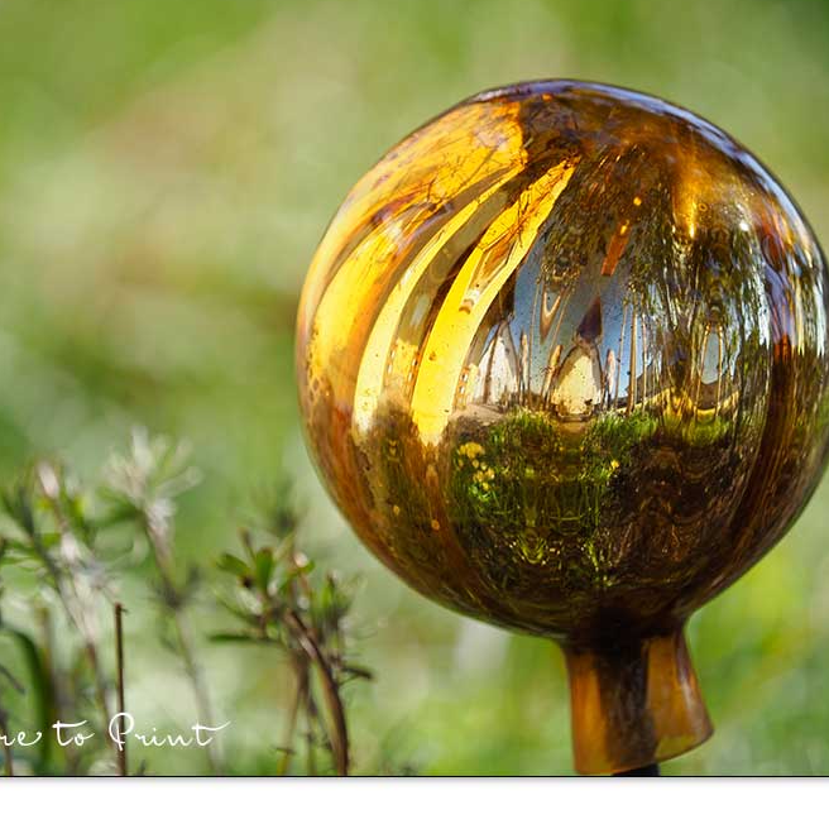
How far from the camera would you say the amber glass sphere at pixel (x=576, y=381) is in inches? Its depth is about 17.2 inches.
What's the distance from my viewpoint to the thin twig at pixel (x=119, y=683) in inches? The camera is 21.1 inches from the thin twig at pixel (x=119, y=683).
